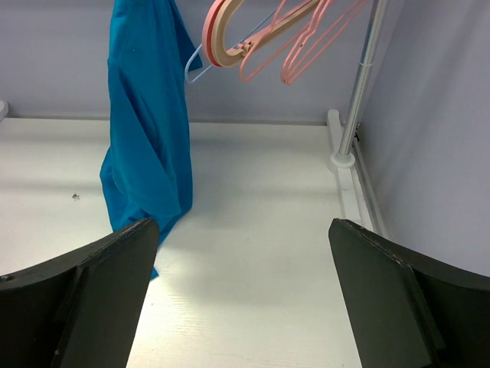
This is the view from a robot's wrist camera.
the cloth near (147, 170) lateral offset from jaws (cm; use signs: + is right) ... -13.0
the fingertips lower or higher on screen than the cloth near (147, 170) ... lower
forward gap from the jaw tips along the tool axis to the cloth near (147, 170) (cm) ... 19.8
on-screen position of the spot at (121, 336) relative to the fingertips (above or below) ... below
